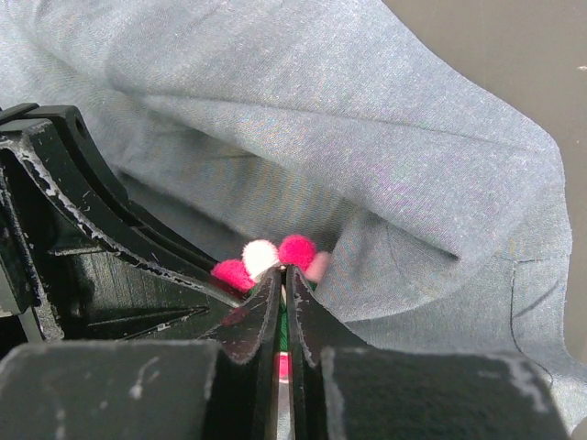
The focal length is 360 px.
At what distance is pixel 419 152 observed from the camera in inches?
5.28

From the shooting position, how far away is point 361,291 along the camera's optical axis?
14.5cm

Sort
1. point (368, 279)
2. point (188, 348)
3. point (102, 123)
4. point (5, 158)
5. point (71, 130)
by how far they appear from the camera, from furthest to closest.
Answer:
point (102, 123) > point (368, 279) > point (71, 130) > point (5, 158) > point (188, 348)

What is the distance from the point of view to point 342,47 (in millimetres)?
157

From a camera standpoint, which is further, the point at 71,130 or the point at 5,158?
the point at 71,130

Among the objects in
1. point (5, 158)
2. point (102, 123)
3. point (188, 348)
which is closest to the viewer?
point (188, 348)

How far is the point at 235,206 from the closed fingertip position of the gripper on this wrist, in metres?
0.045

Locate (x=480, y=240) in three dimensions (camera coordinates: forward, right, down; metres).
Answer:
(0.126, 0.066, 0.006)

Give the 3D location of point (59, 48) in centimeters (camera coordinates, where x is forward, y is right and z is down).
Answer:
(16.3, -10.7, -8.0)

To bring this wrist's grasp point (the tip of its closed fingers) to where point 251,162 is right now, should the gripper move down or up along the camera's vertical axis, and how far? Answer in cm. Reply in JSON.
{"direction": "up", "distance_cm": 4.9}

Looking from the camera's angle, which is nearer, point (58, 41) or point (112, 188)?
point (112, 188)

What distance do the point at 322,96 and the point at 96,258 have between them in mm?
106

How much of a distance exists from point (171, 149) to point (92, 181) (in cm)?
6.0

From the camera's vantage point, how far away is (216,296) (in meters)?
0.143

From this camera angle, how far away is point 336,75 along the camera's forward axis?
152 millimetres

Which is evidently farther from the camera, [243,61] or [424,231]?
[243,61]

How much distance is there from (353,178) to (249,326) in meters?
0.070

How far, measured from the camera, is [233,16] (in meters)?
0.166

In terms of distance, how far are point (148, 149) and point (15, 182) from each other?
0.086 meters

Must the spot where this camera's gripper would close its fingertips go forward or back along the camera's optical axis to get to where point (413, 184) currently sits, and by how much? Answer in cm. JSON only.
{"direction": "back", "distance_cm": 2.0}

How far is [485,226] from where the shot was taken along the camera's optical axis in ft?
0.418

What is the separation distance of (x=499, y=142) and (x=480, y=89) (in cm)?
3.1

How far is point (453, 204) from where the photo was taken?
0.127 meters

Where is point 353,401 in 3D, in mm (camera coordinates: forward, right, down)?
(31, 5, 15)

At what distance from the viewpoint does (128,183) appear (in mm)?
177

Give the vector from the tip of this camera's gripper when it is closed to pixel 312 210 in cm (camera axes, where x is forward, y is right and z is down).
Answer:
(2.3, 1.3, -2.6)

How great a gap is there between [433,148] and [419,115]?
0.021 meters
